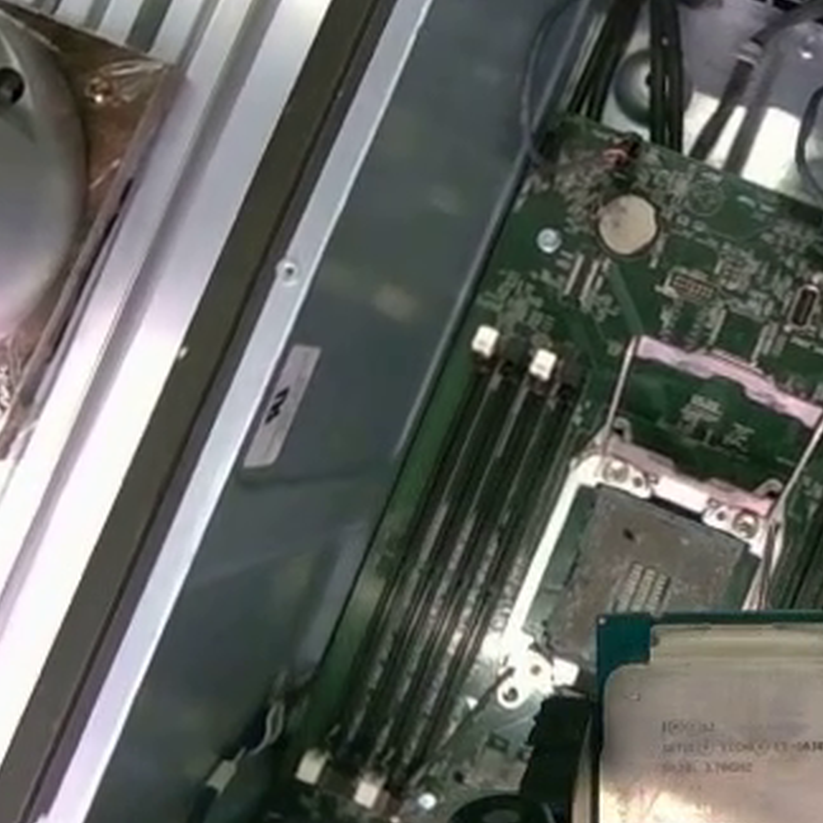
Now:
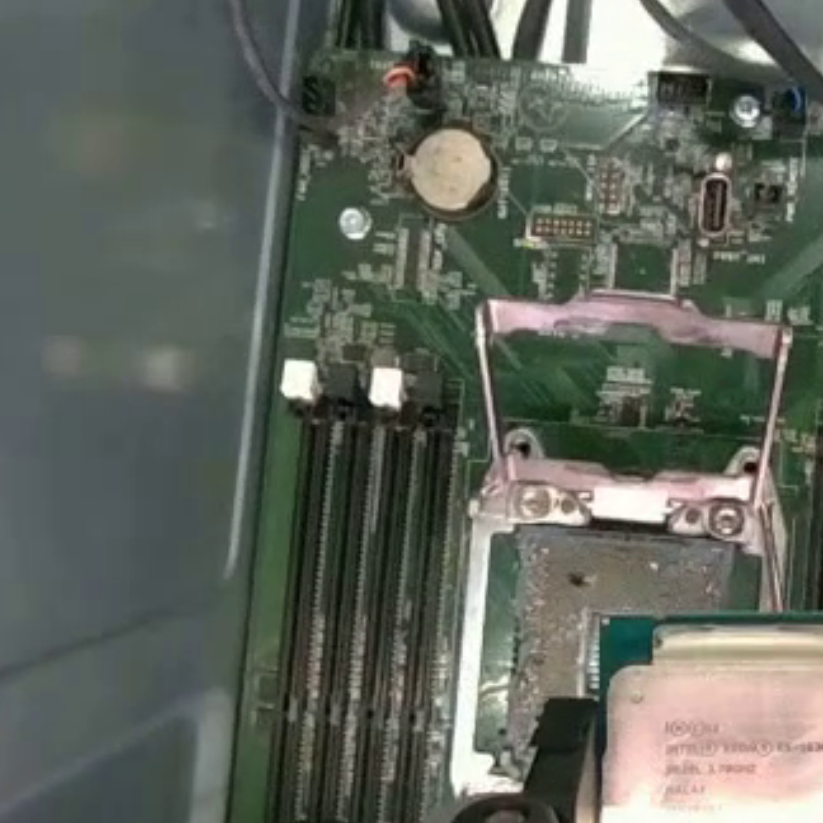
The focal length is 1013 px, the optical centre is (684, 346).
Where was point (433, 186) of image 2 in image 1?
[612, 233]
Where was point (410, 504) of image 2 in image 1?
[529, 446]
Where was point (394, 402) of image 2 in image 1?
[544, 375]
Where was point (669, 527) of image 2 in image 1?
[703, 518]
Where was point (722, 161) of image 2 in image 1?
[818, 277]
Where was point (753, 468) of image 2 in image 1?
[774, 495]
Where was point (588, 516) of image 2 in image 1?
[650, 493]
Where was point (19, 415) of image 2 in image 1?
[354, 328]
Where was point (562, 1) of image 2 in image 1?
[737, 120]
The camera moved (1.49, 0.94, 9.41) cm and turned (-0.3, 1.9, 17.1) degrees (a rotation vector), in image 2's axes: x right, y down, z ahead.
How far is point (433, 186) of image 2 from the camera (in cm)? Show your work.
In image 1: (612, 233)
Lens distortion: small
With the camera's turn undone = (612, 233) rotated by (0.3, -1.9, -17.1) degrees = (548, 259)
Parallax in x = 548 − 433 = 115 px
Pixels from centre = 548 − 684 = -136 px
Depth = (focal length × move right − pixels from centre × move ahead) / parallax = (1013 × 1.49 − (-136) × 9.41) / 115 = (1509.37 − (-1279.76)) / 115 = 2789.13 / 115 = 24.3 cm
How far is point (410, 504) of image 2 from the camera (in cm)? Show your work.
In image 1: (529, 446)
Lens distortion: small
With the camera's turn undone = (529, 446) rotated by (0.3, -1.9, -17.1) degrees = (531, 488)
Parallax in x = 531 − 410 = 121 px
Pixels from centre = 531 − 684 = -153 px
Depth = (focal length × move right − pixels from centre × move ahead) / parallax = (1013 × 1.49 − (-153) × 9.41) / 121 = (1509.37 − (-1439.73)) / 121 = 2949.1 / 121 = 24.4 cm
